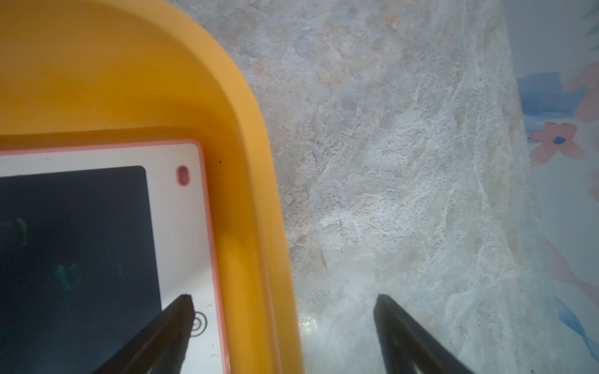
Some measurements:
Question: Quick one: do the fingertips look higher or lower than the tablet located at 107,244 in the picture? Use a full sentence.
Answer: In the picture, the fingertips appear lower than the tablet located at 107,244.

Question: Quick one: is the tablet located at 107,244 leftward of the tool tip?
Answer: Yes

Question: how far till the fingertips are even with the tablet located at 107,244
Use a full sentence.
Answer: Along where the gripper points, the separation between its tips and the tablet located at 107,244 is 0.7 inches.

